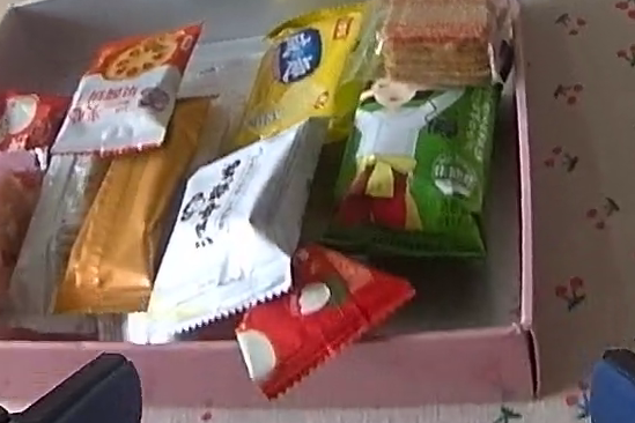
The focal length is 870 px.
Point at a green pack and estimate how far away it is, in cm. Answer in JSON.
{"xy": [423, 171], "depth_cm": 27.4}
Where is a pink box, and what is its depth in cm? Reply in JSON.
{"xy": [400, 370], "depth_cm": 24.9}
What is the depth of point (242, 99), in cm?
35.4
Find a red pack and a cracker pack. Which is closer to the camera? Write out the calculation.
Red pack: pixel (319, 316), depth ≈ 23.8 cm
Cracker pack: pixel (441, 32), depth ≈ 28.4 cm
Comparison: 23.8 < 28.4
Closer to the camera: red pack
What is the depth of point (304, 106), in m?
0.33
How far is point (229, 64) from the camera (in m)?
0.40
